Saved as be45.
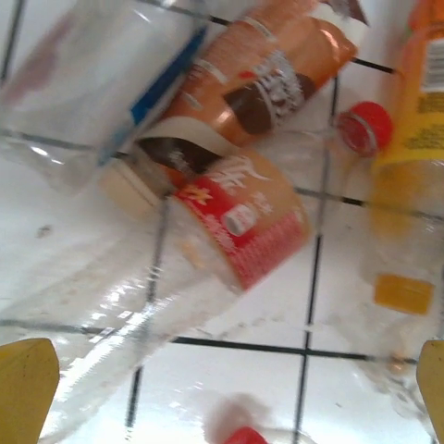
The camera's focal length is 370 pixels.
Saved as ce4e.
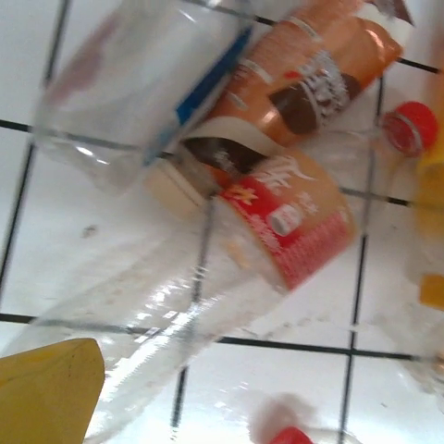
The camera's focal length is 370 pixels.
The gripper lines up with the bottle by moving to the left.
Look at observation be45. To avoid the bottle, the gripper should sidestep right.
